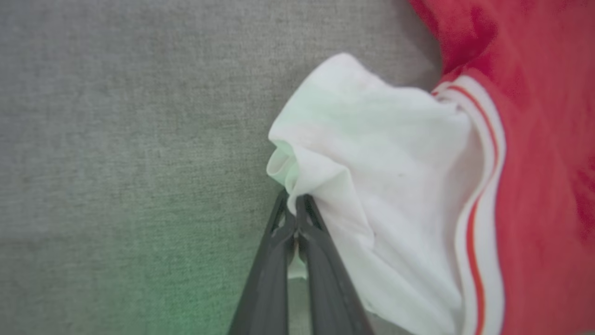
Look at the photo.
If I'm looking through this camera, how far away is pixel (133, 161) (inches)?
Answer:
I'd estimate 3.5 inches.
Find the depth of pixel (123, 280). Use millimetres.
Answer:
Its depth is about 88 millimetres.
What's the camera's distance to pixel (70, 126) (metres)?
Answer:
Pixel (70, 126) sits about 0.086 metres away.
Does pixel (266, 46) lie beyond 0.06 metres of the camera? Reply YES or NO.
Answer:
YES.
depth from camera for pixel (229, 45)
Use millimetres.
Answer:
Around 96 millimetres.
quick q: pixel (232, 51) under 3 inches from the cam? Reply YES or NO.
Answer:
NO.
